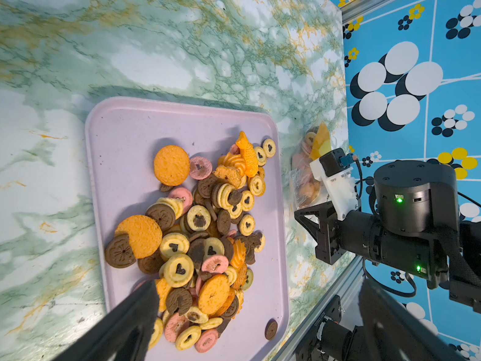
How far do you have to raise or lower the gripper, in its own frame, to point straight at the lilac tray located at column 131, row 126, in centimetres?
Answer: 3.1 cm up
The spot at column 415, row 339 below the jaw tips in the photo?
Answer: yes
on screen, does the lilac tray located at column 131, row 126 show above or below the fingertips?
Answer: above
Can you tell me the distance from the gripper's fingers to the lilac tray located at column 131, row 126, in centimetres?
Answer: ~20.4 cm
